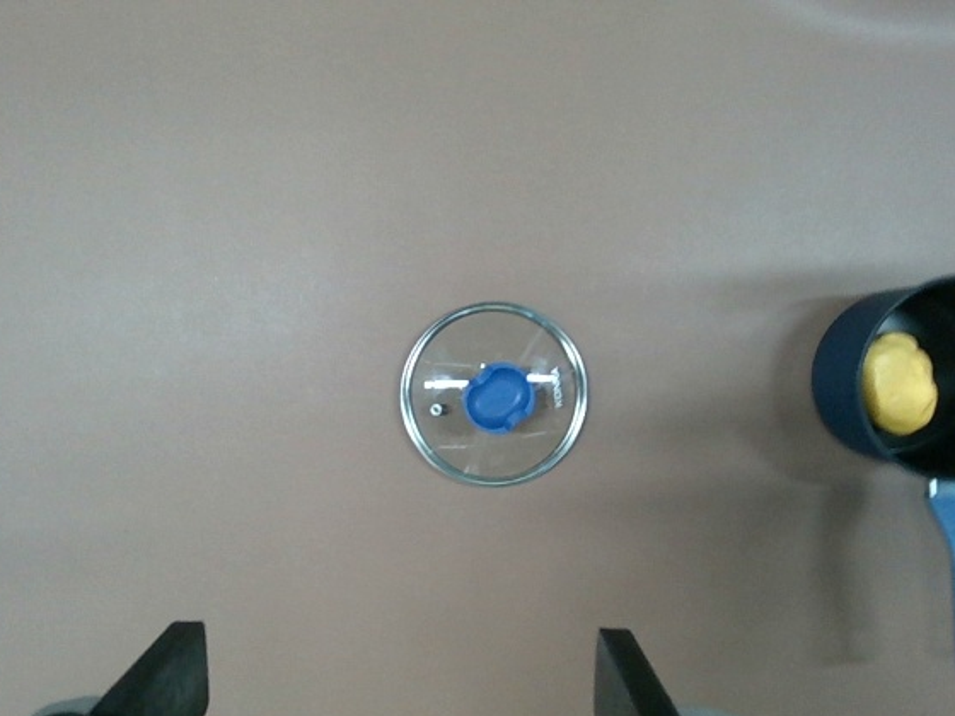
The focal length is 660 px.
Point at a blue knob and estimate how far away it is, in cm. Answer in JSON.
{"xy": [500, 399], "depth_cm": 55.9}
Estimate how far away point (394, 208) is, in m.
0.609
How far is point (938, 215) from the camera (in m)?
0.603
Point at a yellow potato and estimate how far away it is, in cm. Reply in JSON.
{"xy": [899, 374], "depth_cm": 55.9}
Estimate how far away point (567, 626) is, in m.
0.636
